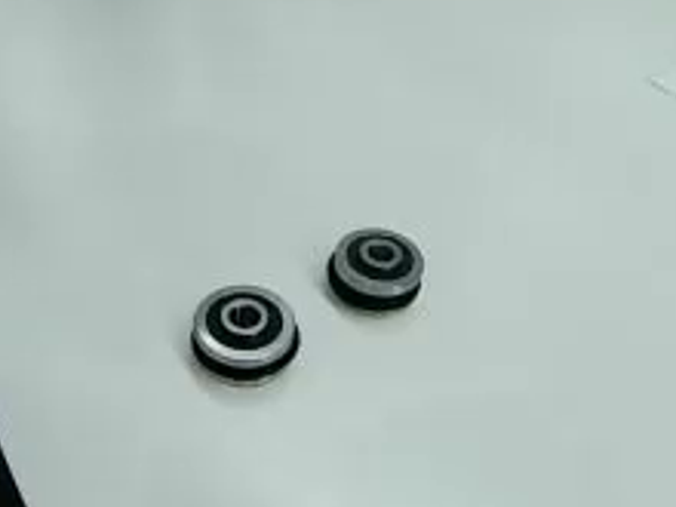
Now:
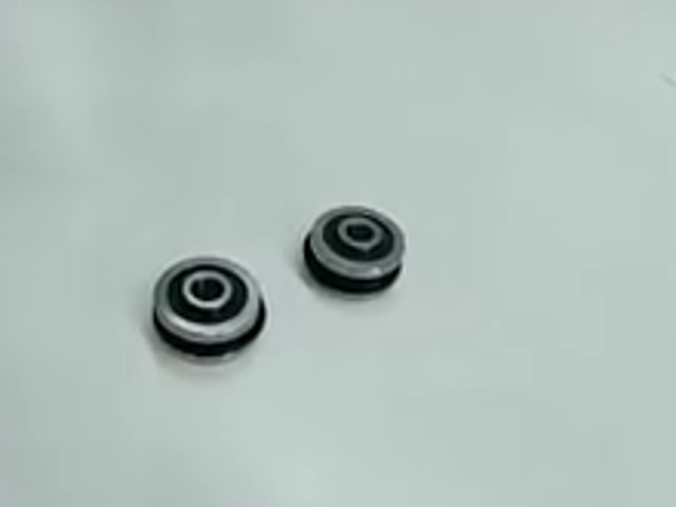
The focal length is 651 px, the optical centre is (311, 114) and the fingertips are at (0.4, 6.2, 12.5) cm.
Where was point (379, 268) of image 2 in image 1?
[400, 286]
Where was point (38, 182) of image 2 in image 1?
[60, 216]
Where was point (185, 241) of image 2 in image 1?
[219, 270]
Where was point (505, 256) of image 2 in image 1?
[516, 268]
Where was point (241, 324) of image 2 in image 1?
[277, 348]
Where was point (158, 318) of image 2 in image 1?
[198, 345]
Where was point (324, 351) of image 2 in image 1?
[354, 372]
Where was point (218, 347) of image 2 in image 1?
[256, 371]
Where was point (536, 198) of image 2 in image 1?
[539, 209]
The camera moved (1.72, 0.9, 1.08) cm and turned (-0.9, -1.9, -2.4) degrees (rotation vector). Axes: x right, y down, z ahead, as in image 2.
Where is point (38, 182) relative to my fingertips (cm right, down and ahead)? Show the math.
In image 1: (60, 216)
Lens distortion: large, but it has little effect on this depth
Without the rotation = (60, 216) rotated by (0.9, 1.9, 2.4) degrees = (81, 194)
Parallax in x = 81 - 38 = 43 px
Pixels from centre = 81 - 311 = -230 px
Depth = (focal length × move right - pixels from centre × move ahead) / parallax = (651 × 1.72 - (-230) × 1.08) / 43 = (1119.72 - (-248.4)) / 43 = 1368.12 / 43 = 31.8 cm
Right of the camera ≈ -14.3 cm
Down from the camera ≈ 3.6 cm
Offset = (right, down, depth) - fingertips = (-14.3, 3.6, 31.8) - (0.4, 6.2, 12.5) = (-14.7, -2.6, 19.3) cm
If I closed now, would that point be between the fingertips? no
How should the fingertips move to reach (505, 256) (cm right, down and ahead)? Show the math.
In image 1: (516, 268)
Lens distortion: large, but it has little effect on this depth
Without the rotation = (516, 268) rotated by (0.9, 1.9, 2.4) degrees = (533, 268)
Parallax in x = 533 - 505 = 28 px
Pixels from centre = 533 - 311 = 222 px
Depth = (focal length × move right - pixels from centre × move ahead) / parallax = (651 × 1.72 - 222 × 1.08) / 28 = (1119.72 - 239.76) / 28 = 879.96 / 28 = 31.4 cm
Right of the camera ≈ 9.8 cm
Down from the camera ≈ 7.2 cm
Offset = (right, down, depth) - fingertips = (9.8, 7.2, 31.4) - (0.4, 6.2, 12.5) = (9.4, 1.0, 18.9) cm
If I closed now, would that point be between the fingertips? no
